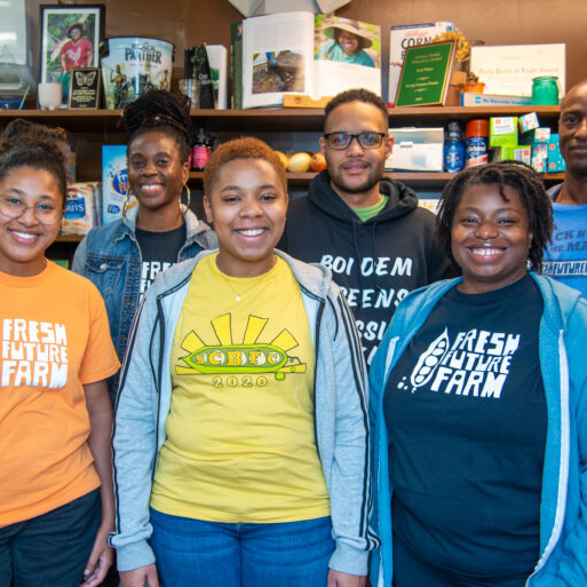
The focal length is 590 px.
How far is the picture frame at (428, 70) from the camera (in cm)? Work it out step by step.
Edges: (432, 42), (418, 106)
Real size ≈ 30.1 cm
Size in the image = √((432 − 418)² + (106 − 42)²) = 66 px
Depth = focal length × real size ÷ size in the image = 590 × 30.1 ÷ 66 = 269.1 cm
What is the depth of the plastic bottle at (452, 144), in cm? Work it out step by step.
Edges: (454, 121), (454, 173)
Real size ≈ 24.1 cm
Size in the image = 173 − 121 = 52 px
Depth = focal length × real size ÷ size in the image = 590 × 24.1 ÷ 52 = 273.4 cm
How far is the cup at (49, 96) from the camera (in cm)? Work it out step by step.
Edges: (49, 82), (49, 110)
Real size ≈ 13.2 cm
Size in the image = 110 − 82 = 28 px
Depth = focal length × real size ÷ size in the image = 590 × 13.2 ÷ 28 = 278.1 cm
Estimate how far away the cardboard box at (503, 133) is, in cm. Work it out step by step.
Edges: (503, 116), (503, 146)
Real size ≈ 13.4 cm
Size in the image = 146 − 116 = 30 px
Depth = focal length × real size ÷ size in the image = 590 × 13.4 ÷ 30 = 263.5 cm
